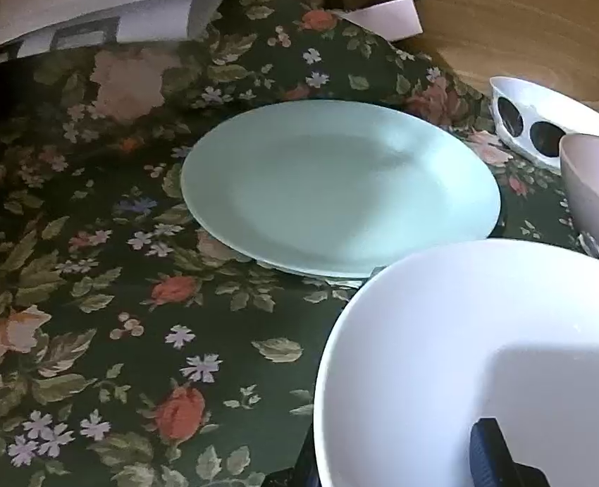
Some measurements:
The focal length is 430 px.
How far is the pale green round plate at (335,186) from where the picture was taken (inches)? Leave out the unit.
10.2
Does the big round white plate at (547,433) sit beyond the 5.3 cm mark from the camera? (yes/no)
yes
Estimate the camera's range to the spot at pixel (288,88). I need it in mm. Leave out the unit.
291
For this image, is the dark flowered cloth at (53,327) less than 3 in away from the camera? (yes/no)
no
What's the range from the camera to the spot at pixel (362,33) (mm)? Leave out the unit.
278
